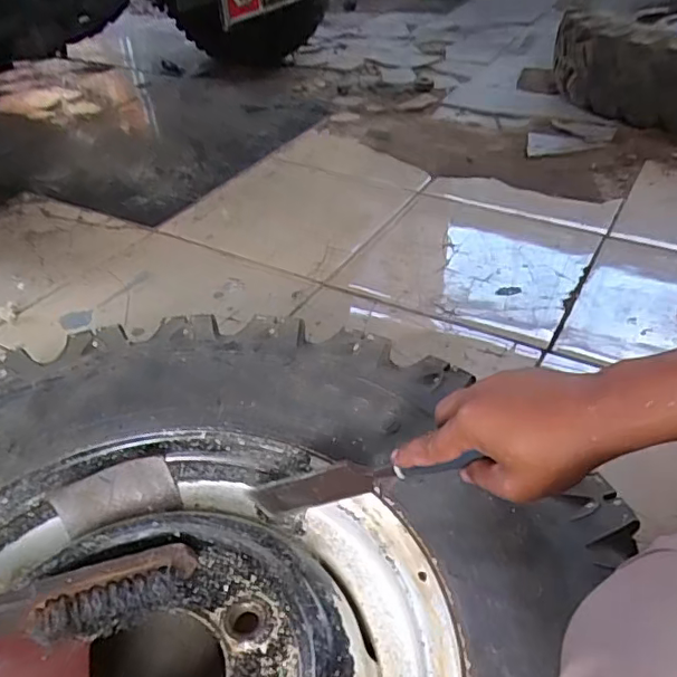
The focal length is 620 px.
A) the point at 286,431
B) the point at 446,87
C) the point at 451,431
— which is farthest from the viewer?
the point at 446,87

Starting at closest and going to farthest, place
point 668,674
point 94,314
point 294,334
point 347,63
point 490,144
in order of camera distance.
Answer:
point 668,674 → point 294,334 → point 94,314 → point 490,144 → point 347,63

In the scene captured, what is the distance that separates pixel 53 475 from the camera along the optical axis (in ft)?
1.821

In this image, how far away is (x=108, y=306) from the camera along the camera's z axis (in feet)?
3.518

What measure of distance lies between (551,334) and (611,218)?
0.439 metres

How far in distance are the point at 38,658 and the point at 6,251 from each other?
994 mm

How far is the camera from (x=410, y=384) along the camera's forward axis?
0.589m

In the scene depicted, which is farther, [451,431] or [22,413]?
[22,413]

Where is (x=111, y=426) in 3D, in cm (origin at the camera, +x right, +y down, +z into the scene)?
(-21.3, 8.3, 58.3)

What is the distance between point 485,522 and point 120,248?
3.192 ft

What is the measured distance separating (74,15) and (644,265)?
123.7 cm

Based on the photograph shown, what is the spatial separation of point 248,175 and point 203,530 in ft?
3.583

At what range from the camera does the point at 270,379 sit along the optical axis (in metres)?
0.599

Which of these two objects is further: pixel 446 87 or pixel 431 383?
pixel 446 87

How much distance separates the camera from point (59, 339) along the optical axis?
1022mm

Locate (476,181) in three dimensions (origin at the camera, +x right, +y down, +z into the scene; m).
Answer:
(0.305, -0.344, 1.387)

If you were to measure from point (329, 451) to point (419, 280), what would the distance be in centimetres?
58.8

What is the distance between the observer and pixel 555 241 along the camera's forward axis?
1213 mm

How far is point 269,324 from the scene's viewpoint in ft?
2.250

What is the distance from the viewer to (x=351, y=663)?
0.429 m

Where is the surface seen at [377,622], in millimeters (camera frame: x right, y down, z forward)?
(31, 227, 480)

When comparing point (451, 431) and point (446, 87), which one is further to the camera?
point (446, 87)

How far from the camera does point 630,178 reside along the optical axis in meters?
1.392
